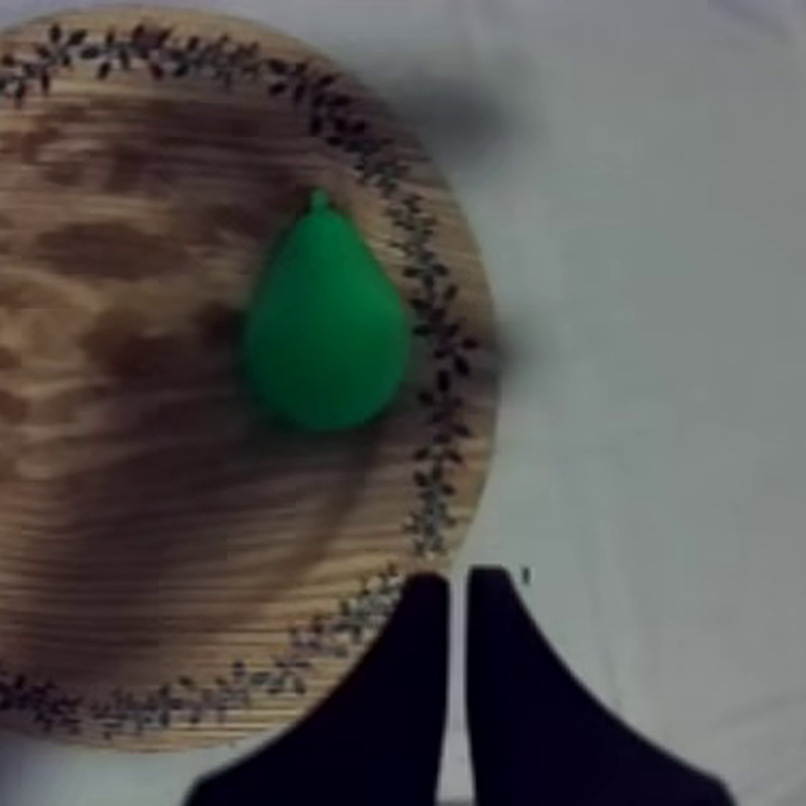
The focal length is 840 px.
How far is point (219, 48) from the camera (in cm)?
30.0
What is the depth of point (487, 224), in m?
0.348
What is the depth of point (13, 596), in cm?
28.9
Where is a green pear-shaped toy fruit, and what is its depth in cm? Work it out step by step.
Position in the image: (329, 331)
Edge pixels: (287, 417), (370, 252)
Apparent size = sqrt((370 - 287)^2 + (417 - 252)^2) = 185 px
Real size ≈ 6.6 cm
Distance = focal length * real size / apparent size = 840 * 6.6 / 185 = 30.0 cm
